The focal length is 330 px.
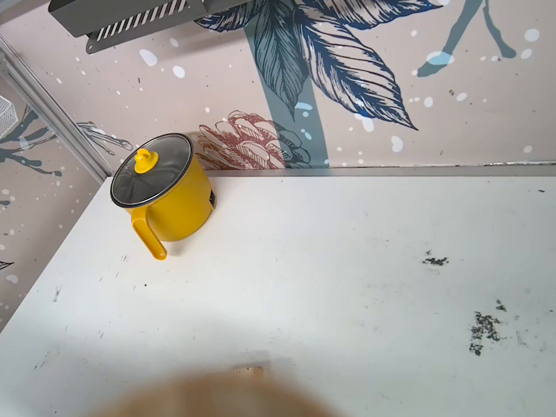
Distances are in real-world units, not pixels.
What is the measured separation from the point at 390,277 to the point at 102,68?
63.7cm

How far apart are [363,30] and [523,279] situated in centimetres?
34.3

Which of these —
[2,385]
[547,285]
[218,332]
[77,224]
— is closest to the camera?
[547,285]

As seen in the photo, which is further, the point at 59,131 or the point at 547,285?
the point at 59,131

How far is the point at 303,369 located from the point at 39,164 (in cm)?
75.9

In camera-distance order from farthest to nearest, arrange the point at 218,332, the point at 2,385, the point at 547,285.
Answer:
the point at 2,385
the point at 218,332
the point at 547,285

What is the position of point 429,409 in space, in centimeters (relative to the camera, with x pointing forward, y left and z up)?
(36.8, -15.5, -19.8)

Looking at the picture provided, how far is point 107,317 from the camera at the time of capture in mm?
554

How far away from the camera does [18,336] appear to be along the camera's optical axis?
0.588 metres

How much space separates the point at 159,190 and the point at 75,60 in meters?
0.354

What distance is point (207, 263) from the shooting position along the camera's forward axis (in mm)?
567

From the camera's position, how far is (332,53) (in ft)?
1.667

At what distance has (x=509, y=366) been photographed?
37.9 centimetres

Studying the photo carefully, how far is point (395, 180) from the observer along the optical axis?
566mm

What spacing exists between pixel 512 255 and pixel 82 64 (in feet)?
2.558

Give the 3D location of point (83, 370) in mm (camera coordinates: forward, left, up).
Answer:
(501, 330, -256)

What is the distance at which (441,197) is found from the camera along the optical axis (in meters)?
0.524

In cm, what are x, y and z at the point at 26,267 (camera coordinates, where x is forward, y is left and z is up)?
(71.8, 62.1, -13.5)

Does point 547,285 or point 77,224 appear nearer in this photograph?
point 547,285

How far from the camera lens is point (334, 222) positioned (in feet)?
1.804

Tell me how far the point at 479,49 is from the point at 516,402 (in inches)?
14.58

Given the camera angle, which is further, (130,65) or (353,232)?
(130,65)

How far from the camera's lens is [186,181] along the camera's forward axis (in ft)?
1.824
